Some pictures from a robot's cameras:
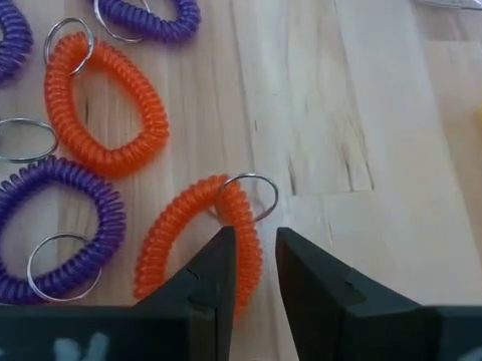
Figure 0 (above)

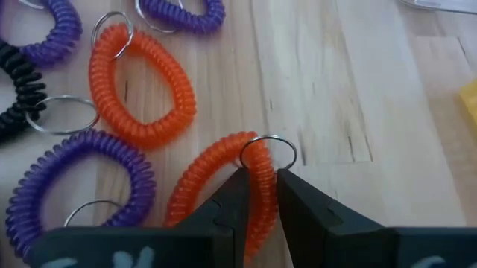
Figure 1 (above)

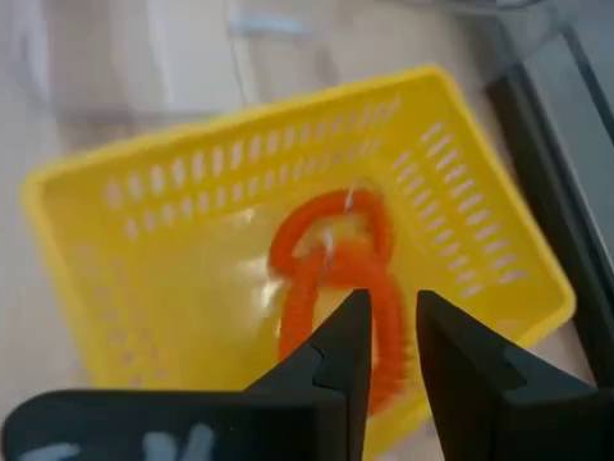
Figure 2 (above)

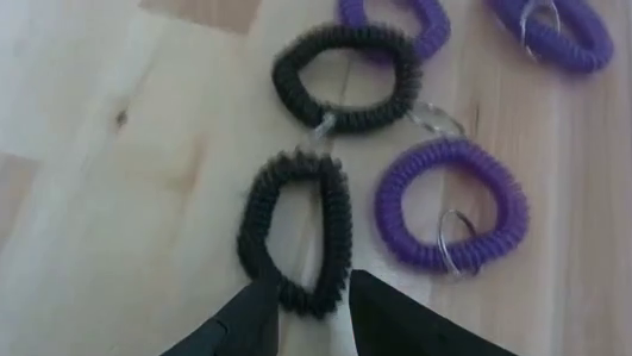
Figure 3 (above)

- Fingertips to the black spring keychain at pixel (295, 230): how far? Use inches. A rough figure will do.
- Approx. 1 in.
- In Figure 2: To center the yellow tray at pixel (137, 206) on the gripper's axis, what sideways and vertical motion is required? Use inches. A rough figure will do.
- Left: 3 in, up: 1 in.
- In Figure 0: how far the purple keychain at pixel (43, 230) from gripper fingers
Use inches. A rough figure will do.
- Approx. 3 in.
